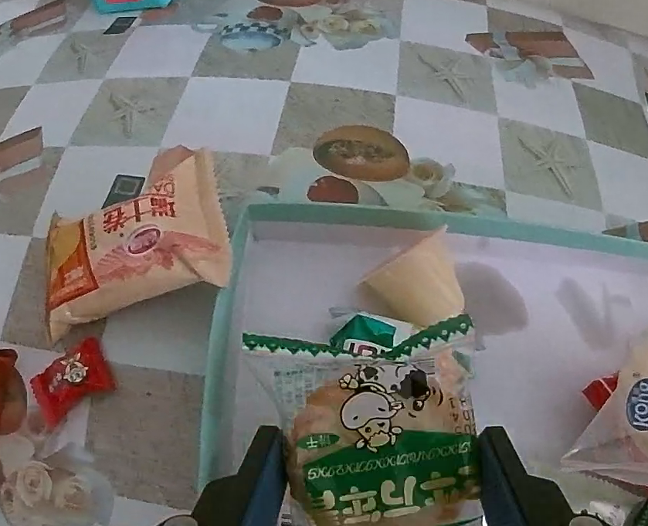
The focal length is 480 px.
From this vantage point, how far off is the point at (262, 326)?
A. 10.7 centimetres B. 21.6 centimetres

B.

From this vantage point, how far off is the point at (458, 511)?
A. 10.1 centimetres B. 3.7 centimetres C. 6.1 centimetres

A.

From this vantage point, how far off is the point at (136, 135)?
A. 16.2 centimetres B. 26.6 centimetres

B.

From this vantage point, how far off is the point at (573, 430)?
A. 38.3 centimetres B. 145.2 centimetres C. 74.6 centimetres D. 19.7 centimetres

D.

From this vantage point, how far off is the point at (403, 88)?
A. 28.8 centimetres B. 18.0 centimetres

A.

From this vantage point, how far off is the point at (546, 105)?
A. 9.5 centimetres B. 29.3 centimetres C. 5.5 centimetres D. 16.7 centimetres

B.

